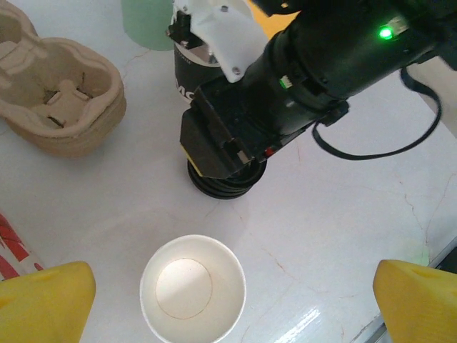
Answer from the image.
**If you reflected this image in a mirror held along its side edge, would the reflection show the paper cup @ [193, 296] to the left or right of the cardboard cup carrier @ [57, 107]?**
left

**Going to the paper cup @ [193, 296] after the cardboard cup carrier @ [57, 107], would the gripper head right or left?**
right

